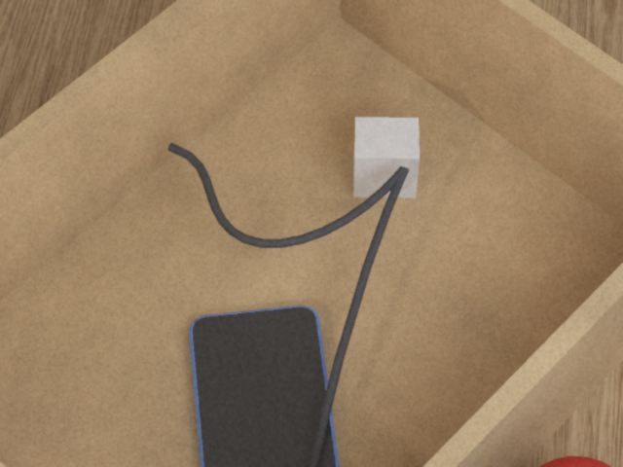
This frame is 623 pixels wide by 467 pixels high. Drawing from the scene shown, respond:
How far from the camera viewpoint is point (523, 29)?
88.2 centimetres

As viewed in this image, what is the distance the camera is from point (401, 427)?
871 mm

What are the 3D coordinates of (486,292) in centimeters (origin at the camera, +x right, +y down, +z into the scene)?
(10.3, 3.5, 91.6)

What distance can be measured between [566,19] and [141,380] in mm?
374

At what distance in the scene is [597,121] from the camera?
0.888 m

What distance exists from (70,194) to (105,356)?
0.096 metres

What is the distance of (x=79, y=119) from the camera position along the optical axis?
2.815 feet

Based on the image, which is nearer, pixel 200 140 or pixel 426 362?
pixel 426 362

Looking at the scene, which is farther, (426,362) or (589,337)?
(426,362)

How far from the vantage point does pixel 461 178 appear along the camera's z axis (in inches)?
37.70

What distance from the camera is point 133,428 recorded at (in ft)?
2.859

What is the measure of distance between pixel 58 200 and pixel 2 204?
0.162 ft

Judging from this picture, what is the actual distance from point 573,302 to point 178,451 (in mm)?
246

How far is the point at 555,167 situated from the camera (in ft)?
3.127

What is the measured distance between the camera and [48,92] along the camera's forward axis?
99.7cm

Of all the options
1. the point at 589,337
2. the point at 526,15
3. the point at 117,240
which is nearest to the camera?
the point at 589,337

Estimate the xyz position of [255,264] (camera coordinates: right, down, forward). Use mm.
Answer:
(-33, 18, 927)
